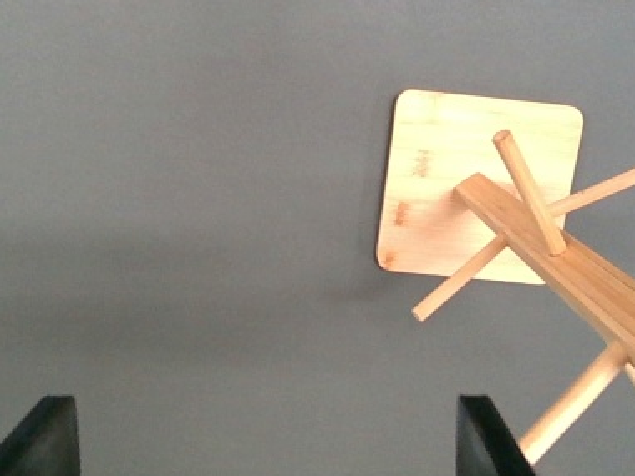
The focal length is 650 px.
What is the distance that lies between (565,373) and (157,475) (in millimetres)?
404

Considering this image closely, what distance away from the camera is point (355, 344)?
61.3cm

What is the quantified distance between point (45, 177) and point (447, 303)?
0.38 m

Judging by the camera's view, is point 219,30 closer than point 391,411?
Yes

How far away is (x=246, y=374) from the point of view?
2.027ft

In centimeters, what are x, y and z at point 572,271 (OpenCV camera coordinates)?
(12.8, 1.6, 33.0)

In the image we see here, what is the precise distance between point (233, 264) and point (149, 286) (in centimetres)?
8.0

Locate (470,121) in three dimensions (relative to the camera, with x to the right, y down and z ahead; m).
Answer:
(0.130, -0.100, 0.550)

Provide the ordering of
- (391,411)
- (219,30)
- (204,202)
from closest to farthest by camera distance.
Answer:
1. (219,30)
2. (204,202)
3. (391,411)

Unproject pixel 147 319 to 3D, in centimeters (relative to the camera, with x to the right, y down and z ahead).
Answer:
(-15.7, 7.5, 60.1)

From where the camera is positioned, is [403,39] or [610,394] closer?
[403,39]

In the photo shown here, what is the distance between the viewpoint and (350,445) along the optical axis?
2.099 feet

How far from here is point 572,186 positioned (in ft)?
1.90

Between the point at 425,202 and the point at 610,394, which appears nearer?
the point at 425,202

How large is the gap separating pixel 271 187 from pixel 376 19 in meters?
0.17

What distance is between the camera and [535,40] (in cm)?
54.4

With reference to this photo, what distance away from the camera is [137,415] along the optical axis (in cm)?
62.6

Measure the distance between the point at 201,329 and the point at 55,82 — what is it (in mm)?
256

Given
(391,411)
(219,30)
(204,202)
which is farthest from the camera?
(391,411)

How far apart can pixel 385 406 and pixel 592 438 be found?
20.4 centimetres

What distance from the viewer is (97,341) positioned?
60.5cm

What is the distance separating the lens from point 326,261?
1.937 ft

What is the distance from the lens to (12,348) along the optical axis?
1.984 ft
